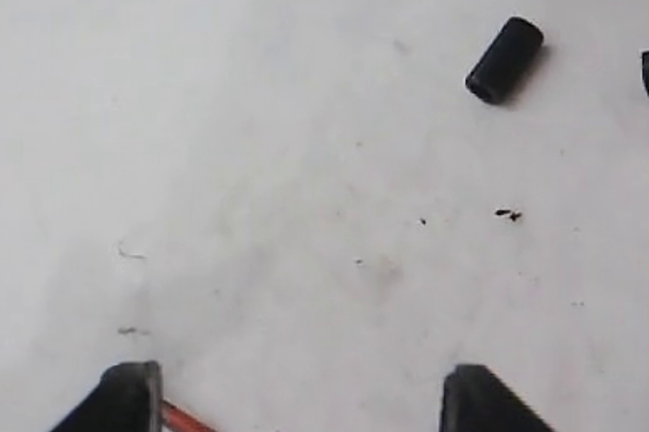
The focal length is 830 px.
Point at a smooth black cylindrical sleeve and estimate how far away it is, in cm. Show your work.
Location: (514, 49)
Opposite edges: (481, 97), (532, 25)
Span in the image = √((532 - 481)² + (97 - 25)²) = 88 px
Actual span ≈ 3.7 cm
Depth = focal length × actual span / span in the image = 830 × 3.7 / 88 = 34.9 cm
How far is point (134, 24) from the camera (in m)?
0.575
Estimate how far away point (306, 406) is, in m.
0.335
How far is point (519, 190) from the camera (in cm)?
33.0
